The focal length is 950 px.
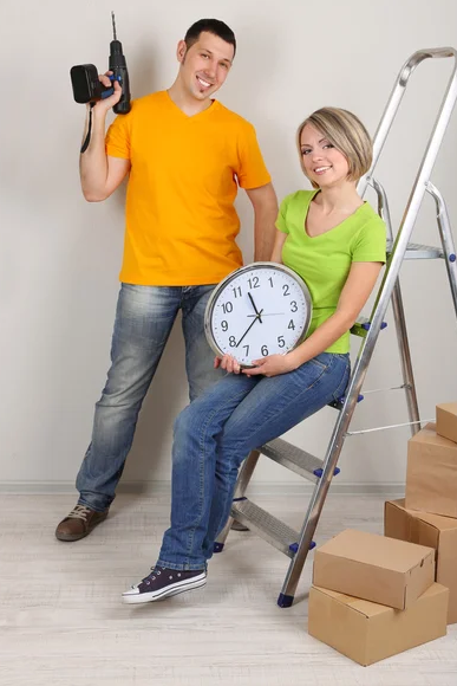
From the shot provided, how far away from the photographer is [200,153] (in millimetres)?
2851

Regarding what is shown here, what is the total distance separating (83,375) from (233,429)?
3.22 ft

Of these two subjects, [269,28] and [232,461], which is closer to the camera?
[232,461]

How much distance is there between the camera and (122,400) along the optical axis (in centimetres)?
303

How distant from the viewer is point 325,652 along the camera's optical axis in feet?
7.56

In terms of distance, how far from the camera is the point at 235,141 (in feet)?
9.47

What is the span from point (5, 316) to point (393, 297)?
1.32 meters

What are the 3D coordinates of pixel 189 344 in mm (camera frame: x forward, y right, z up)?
(3055, -126, -6)

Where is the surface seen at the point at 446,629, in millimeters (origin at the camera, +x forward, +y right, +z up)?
(2423, 558, -731)

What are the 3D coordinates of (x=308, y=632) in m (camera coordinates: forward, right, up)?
(2.40, 0.20, -0.73)

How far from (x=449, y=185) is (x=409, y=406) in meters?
0.83

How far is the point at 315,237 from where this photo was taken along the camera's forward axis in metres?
2.53

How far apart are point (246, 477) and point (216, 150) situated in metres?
0.99

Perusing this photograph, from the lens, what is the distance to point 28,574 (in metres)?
2.69

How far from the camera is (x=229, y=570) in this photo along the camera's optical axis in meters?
2.76

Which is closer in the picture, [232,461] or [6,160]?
[232,461]

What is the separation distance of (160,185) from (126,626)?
4.18 feet

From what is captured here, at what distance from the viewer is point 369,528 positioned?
310cm

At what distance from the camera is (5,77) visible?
120 inches

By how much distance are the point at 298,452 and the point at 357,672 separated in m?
0.68

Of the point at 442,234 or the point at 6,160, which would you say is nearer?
the point at 442,234
